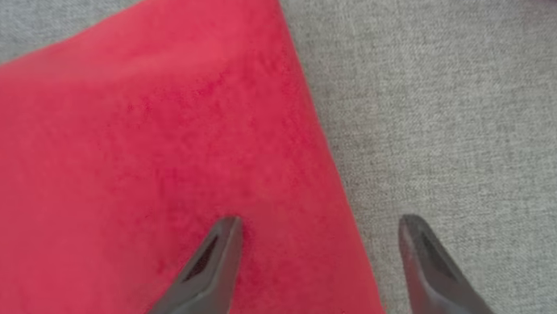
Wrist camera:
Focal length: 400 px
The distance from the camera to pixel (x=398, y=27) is 129 mm.
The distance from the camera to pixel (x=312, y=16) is 133 mm.
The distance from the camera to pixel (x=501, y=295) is 115 mm.
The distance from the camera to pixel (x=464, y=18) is 126 mm.
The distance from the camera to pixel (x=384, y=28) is 129 mm.
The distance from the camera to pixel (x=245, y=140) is 111 mm.
